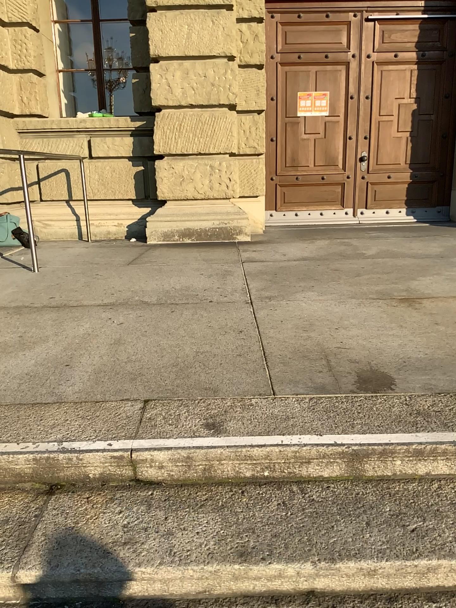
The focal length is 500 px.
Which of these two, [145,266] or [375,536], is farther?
[145,266]

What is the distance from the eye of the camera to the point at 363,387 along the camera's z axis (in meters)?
1.91

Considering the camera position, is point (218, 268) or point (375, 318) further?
point (218, 268)

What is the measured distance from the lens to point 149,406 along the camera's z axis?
1794 mm

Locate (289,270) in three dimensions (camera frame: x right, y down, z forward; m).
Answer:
(0.50, -0.21, 4.00)

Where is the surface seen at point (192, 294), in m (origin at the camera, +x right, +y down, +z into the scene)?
(-0.23, -0.02, 3.34)

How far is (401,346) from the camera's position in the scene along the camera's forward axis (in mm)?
2305

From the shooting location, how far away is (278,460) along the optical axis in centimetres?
157

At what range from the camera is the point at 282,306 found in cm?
302

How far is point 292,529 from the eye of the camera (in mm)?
1365

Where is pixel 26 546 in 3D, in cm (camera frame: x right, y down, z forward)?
(-53, 66, 133)

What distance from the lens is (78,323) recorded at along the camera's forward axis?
2777 mm

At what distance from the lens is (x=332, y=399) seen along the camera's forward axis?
182 centimetres

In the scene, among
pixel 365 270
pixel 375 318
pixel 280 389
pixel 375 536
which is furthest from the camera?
pixel 365 270

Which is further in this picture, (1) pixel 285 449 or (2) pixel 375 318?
(2) pixel 375 318

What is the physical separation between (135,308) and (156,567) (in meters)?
1.87

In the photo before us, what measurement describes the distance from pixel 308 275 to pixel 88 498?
2644mm

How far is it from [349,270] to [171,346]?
6.56 feet

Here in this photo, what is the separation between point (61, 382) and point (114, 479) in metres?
0.56

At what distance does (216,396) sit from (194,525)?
543 mm

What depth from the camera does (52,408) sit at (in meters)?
1.79

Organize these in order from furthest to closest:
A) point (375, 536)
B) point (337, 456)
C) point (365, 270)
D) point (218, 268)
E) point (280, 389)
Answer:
point (218, 268) → point (365, 270) → point (280, 389) → point (337, 456) → point (375, 536)

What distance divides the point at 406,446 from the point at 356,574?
0.42 m
